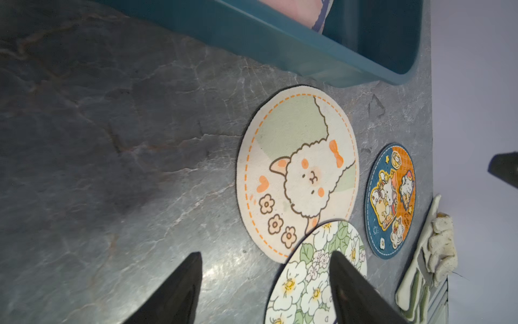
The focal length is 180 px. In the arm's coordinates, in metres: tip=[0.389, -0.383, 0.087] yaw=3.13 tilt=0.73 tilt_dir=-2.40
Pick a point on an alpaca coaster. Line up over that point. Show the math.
Alpaca coaster: at (297, 173)
Spot straight below the gripper: (218, 226)
Offset right in the picture ≈ 0.083 m
Offset up in the picture ≈ 0.037 m
Picture right, in the arm's axes = (cos(yaw), sin(yaw)) = (cos(3.13), sin(3.13)) = (-1.000, 0.012)
Picture up, in the arm's axes = (-sin(yaw), cos(yaw)) = (-0.012, -1.000)
Move = offset right · picture right + offset up · picture up = 0.083 · (-1.000, 0.012) + 0.037 · (-0.012, -1.000) = (-0.083, -0.036) m
Goal = tip + move = (0.389, -0.383) + (-0.083, -0.036) = (0.306, -0.419) m
Distance to move = √((-0.083)² + (-0.036)²) = 0.090 m
Lined up already (within 0.02 m)? 0.090 ≥ 0.02, so no
